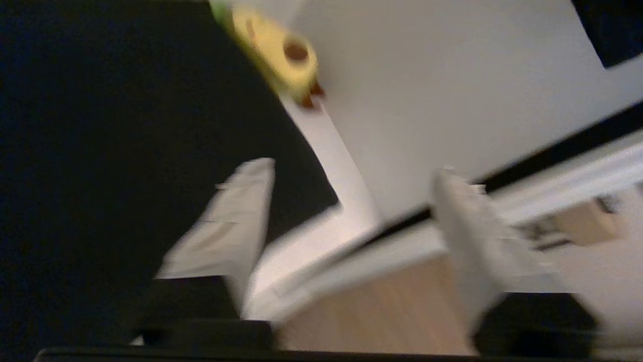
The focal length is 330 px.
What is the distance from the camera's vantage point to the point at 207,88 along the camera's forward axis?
0.471m

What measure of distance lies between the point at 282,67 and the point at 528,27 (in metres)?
0.389

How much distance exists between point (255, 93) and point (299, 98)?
0.154 m

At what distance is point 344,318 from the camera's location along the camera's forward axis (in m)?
1.133

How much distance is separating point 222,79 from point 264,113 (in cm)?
8.0

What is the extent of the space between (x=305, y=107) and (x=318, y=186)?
9.72 inches

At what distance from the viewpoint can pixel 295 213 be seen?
1.545ft

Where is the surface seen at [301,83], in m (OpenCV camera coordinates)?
(-0.040, -0.192, 0.623)

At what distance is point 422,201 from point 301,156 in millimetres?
248

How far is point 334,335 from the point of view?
1.081 m

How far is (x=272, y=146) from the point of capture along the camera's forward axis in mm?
495

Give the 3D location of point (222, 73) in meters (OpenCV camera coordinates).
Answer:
(-0.152, -0.168, 0.495)

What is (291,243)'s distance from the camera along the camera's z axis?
0.518 meters

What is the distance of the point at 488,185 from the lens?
506 mm

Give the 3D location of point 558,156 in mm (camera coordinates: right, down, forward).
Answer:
(321, -36, 437)

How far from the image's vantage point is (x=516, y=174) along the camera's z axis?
0.478 metres

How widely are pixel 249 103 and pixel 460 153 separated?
349mm

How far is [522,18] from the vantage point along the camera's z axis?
17.24 inches
